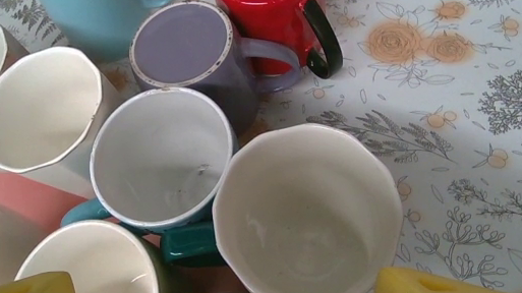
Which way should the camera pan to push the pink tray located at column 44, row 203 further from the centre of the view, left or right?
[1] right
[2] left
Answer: 1
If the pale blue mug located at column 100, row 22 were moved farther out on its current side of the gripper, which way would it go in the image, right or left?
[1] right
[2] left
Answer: 2
